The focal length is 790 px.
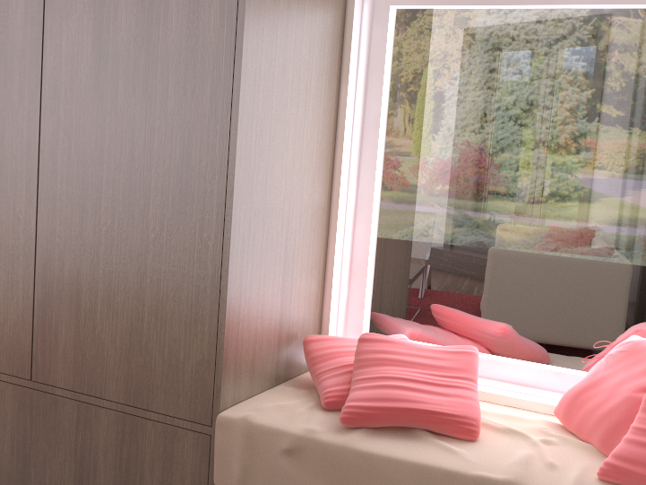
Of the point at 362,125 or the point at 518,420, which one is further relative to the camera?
the point at 362,125

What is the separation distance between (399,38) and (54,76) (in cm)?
110

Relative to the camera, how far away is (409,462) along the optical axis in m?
1.96

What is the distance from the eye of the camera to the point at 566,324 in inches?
97.4

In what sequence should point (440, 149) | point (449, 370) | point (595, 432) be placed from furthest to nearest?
point (440, 149) > point (449, 370) > point (595, 432)

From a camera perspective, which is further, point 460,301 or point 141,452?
point 460,301

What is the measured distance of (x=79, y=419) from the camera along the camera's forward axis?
2.45 meters

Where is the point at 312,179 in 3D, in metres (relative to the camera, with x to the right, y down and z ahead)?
(-0.03, -0.20, 2.54)

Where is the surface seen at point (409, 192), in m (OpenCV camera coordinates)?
(0.29, -0.17, 2.68)

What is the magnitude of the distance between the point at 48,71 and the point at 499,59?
139 centimetres

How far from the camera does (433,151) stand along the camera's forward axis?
2633mm

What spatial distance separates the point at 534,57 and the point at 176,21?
109 centimetres

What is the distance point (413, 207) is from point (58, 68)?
119 centimetres

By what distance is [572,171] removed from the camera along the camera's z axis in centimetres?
243

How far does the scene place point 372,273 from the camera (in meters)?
2.76

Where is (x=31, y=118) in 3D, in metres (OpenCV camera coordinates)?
(-0.88, -0.38, 2.45)

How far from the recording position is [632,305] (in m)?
2.38

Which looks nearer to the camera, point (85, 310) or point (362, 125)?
point (85, 310)

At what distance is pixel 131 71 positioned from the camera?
227cm

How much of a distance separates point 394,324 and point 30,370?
3.90ft

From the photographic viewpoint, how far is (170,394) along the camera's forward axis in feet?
7.49

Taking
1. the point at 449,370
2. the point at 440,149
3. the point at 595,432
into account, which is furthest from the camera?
the point at 440,149

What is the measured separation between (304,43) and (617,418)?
1.38m
